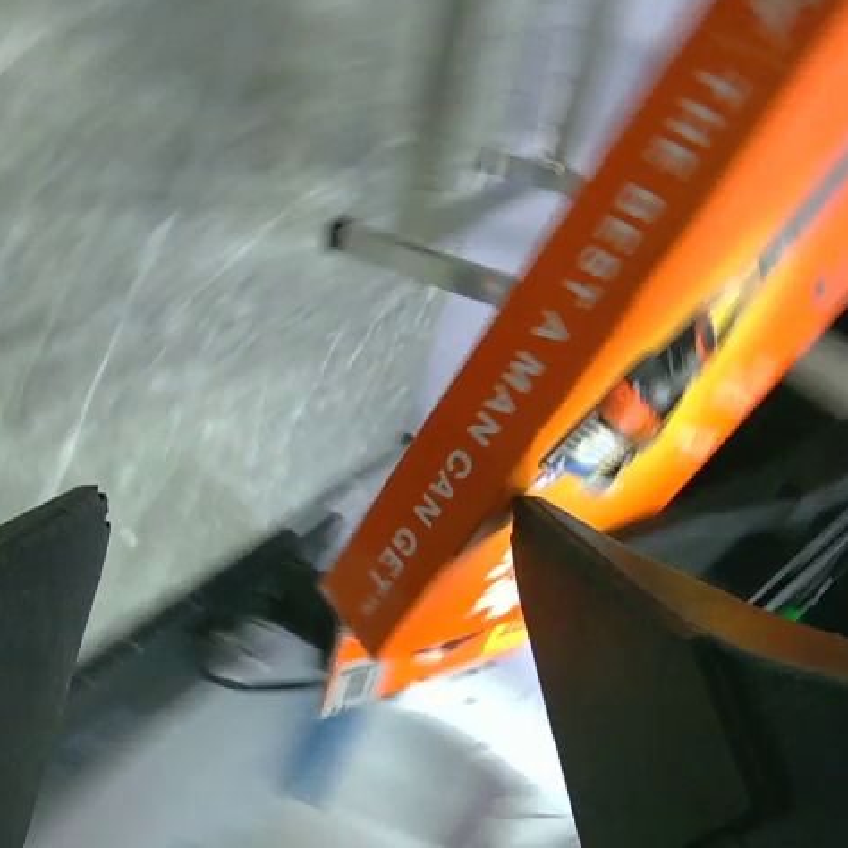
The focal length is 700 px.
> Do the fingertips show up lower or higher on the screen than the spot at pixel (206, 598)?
Higher.
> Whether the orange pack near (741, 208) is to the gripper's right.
Yes.
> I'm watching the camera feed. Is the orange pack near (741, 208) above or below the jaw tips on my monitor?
Above.
